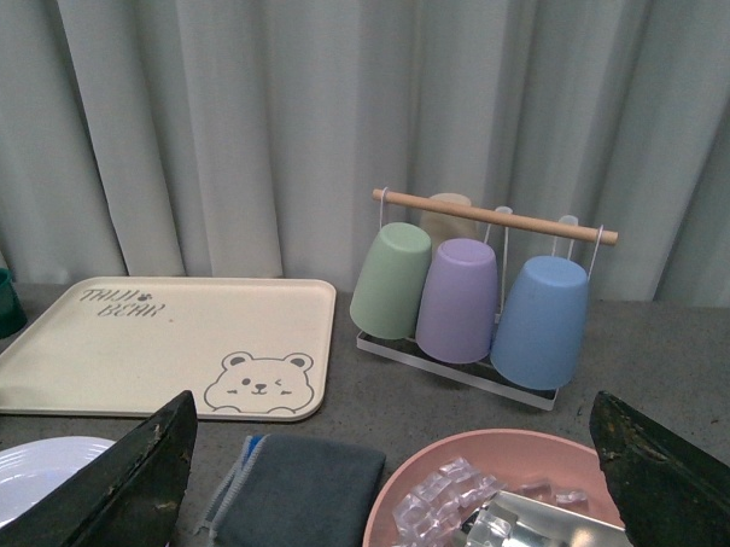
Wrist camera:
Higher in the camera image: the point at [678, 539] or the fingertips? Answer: The fingertips.
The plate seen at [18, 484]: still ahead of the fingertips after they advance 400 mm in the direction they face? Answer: No.
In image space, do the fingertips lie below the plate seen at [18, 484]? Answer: No.
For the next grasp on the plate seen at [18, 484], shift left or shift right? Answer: left
